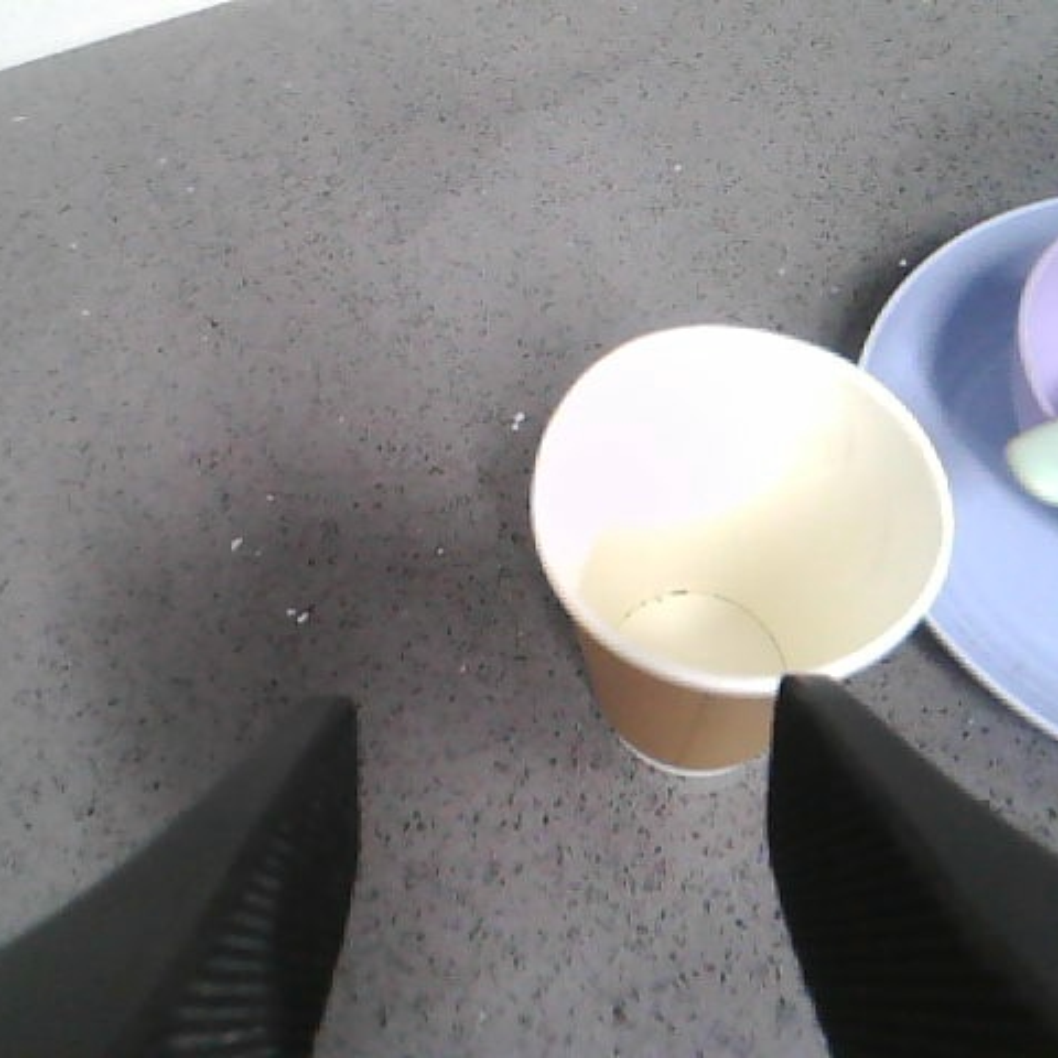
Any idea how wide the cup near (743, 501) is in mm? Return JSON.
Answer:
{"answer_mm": 88}
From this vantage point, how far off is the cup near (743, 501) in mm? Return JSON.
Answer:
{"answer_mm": 289}
